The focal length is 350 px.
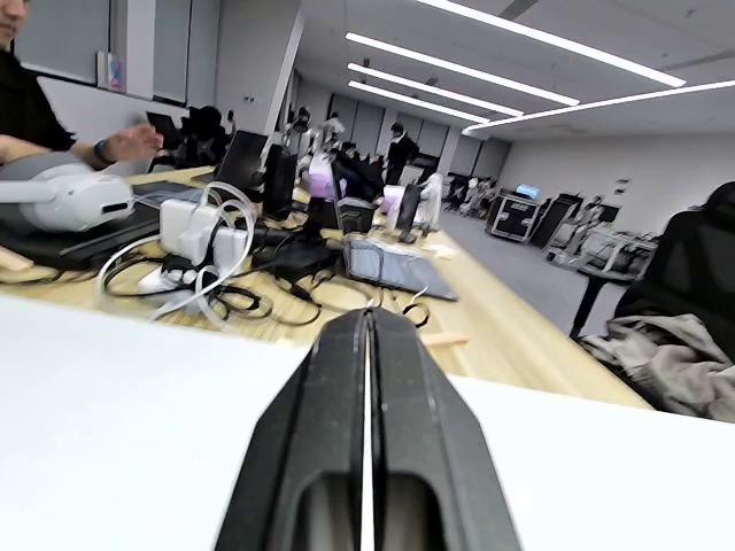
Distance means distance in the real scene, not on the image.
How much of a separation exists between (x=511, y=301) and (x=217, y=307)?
694mm

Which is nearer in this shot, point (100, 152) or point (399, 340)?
point (399, 340)

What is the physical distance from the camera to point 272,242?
75.5 cm

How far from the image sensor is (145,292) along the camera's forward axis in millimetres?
443

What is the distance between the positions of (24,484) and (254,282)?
400mm

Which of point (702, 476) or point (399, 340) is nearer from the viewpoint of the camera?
point (399, 340)

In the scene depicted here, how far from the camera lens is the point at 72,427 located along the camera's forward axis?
26.1cm

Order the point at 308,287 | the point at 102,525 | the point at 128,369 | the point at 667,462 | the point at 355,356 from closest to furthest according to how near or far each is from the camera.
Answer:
the point at 355,356 → the point at 102,525 → the point at 128,369 → the point at 667,462 → the point at 308,287

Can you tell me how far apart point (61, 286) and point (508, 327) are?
0.724 m

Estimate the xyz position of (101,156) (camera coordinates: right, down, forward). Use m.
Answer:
(-0.705, -0.368, 0.927)

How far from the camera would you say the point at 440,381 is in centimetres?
6.7

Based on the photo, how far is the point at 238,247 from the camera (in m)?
0.530

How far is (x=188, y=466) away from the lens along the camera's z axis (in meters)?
0.256

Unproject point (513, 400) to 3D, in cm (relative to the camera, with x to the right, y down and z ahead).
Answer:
(18.6, 13.3, 44.1)

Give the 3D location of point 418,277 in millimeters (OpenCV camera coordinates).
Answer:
(125, -42, 836)

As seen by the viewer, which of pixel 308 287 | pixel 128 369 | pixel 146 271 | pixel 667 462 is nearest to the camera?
pixel 128 369

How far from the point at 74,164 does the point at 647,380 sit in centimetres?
149.7

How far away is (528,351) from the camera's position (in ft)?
2.013

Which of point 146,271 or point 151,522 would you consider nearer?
point 151,522

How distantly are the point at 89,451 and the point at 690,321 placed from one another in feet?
5.318

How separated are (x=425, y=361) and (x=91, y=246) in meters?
0.617

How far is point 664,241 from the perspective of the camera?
1.398 meters

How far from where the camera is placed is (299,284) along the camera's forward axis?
636 mm
